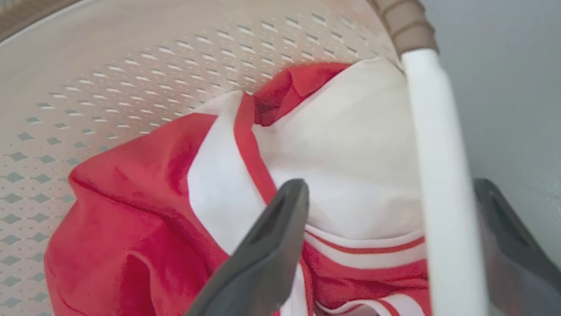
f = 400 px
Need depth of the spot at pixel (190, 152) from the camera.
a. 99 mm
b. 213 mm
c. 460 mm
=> b
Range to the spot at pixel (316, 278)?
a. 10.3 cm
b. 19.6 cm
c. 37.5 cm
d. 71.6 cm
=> b
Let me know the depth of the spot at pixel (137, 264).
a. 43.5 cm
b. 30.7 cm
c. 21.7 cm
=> c
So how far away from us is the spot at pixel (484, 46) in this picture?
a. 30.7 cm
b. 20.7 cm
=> b
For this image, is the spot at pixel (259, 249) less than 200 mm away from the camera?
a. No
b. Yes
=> b
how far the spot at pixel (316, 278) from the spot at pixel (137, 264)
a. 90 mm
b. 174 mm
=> a
